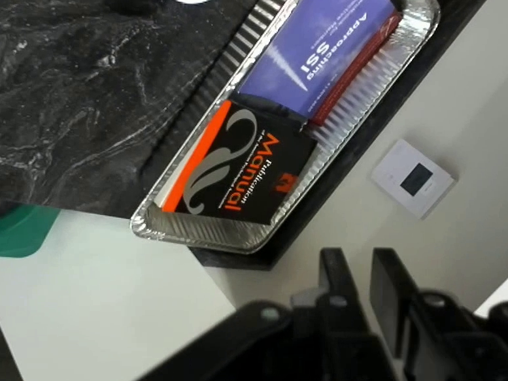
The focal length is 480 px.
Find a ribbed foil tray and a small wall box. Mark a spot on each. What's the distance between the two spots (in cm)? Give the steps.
Ribbed foil tray: at (199, 231), depth ≈ 78.8 cm
Small wall box: at (408, 174), depth ≈ 79.6 cm
Offset across the image ≈ 35.9 cm
Depth offset = 79.6 - 78.8 = 0.8 cm
Distance = √(offset across the image² + depth offset²) = √(35.9² + 0.8²) = 35.9 cm
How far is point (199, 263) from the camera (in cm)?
80.6
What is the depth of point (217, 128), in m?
0.683
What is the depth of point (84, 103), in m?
0.593
